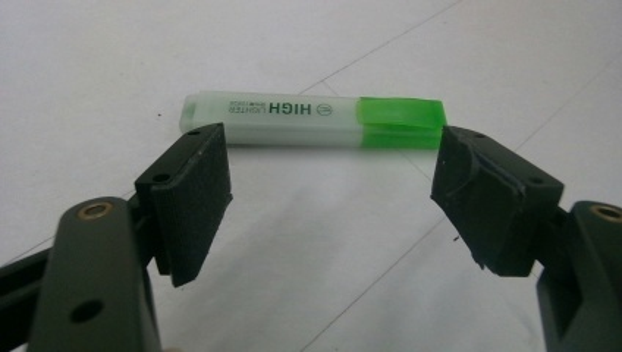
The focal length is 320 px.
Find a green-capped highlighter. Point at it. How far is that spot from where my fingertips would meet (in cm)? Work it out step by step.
Where the fingertips would meet: pixel (325, 162), depth ≈ 10.8 cm
Green-capped highlighter: pixel (266, 119), depth ≈ 14.2 cm
Ahead = object depth − fingertip depth = 14.2 − 10.8 = 3.4 cm
Right of the fingertips ≈ -2.5 cm
Down from the fingertips ≈ -2.1 cm
Total distance = √(ahead² + right² + down²) = √(3.4² + (-2.5)² + (-2.1)²) = 4.7 cm
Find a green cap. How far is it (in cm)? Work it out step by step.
Pixel: (402, 121)
Edge pixels: (358, 122), (445, 122)
Size in pixels = 445 − 358 = 87 px
True size ≈ 4.0 cm
Distance = focal length × true size ÷ size in pixels = 320 × 4.0 ÷ 87 = 14.7 cm
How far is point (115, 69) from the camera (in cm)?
17.1
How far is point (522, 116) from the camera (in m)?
0.165
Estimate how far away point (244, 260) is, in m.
0.124
